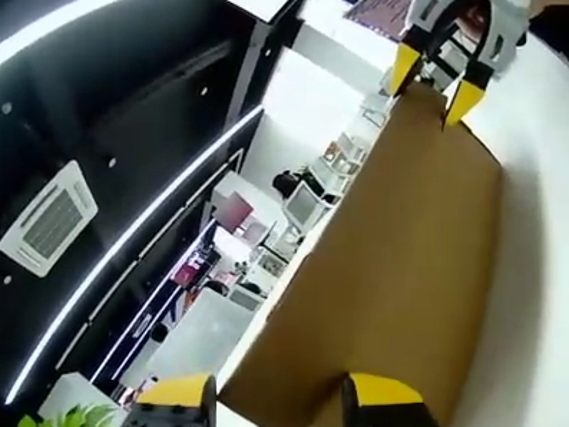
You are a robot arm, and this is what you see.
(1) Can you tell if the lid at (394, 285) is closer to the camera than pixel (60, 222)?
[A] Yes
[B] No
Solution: A
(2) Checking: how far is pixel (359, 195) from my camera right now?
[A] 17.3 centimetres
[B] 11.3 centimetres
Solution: A
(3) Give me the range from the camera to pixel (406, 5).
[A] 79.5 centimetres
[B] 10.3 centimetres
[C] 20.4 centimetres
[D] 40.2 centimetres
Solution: A
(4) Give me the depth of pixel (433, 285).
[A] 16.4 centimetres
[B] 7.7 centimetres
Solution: A
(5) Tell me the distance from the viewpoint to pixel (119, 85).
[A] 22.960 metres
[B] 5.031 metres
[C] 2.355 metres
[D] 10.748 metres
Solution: C
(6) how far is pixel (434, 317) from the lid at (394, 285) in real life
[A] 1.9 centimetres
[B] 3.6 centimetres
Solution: B
